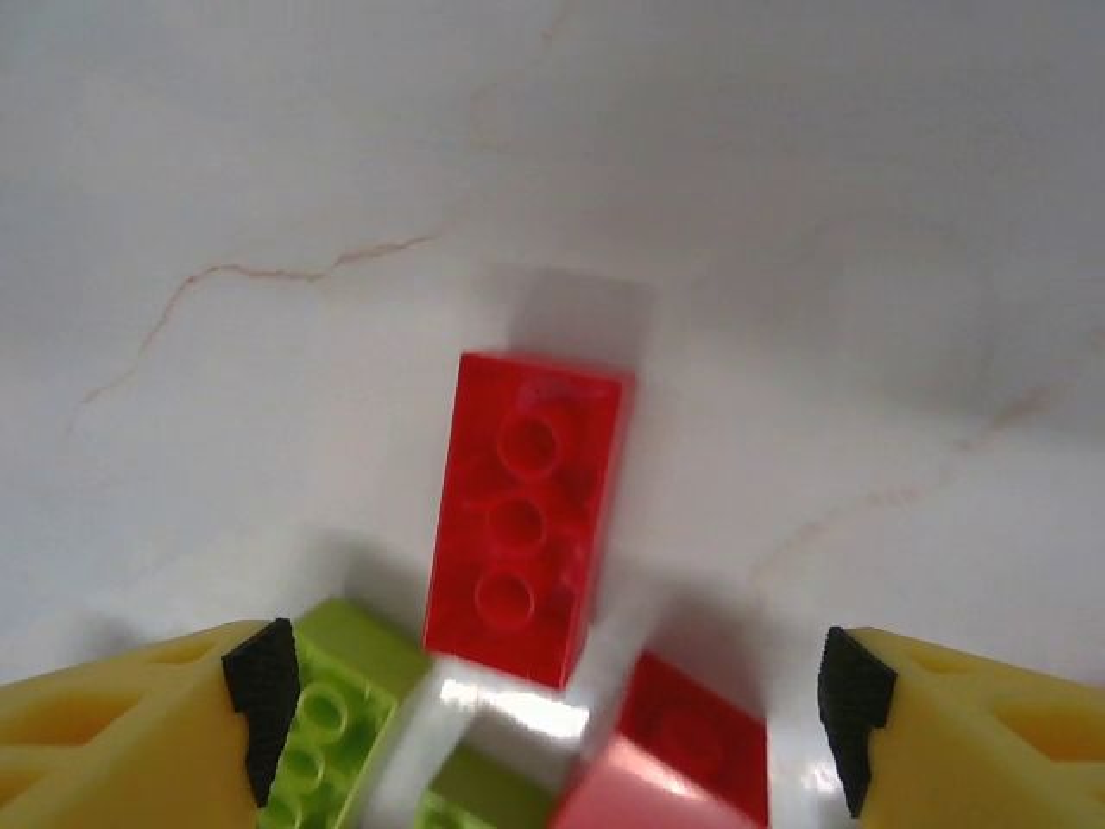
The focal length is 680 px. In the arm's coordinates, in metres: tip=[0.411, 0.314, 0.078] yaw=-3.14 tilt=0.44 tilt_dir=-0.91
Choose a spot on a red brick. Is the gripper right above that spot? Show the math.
Red brick: pixel (525, 517)
Where the gripper would land: (630, 536)
Error right in the picture ≈ -0.018 m
Error up in the picture ≈ 0.008 m
Picture right, in the arm's axes = (cos(yaw), sin(yaw)) = (cos(-3.14), sin(-3.14)) = (-1.000, -0.002)
Picture up, in the arm's axes = (-sin(yaw), cos(yaw)) = (0.002, -1.000)
Move = error right * picture right + error up * picture up = -0.018 * (-1.000, -0.002) + 0.008 * (0.002, -1.000) = (0.018, -0.008) m
New position = tip + move = (0.411, 0.314) + (0.018, -0.008) = (0.429, 0.306) m
Length of the move = sqrt(0.018^2 + (-0.008)^2) = 0.01970 m
Lined up (within 0.02 m)? 0.01970 < 0.02, so yes
